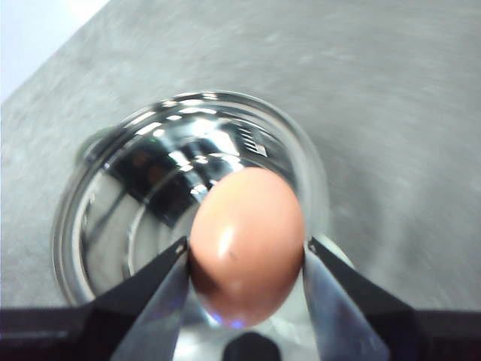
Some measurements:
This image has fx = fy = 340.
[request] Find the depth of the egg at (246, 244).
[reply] 10.6cm
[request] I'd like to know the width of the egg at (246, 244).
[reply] 4.0cm
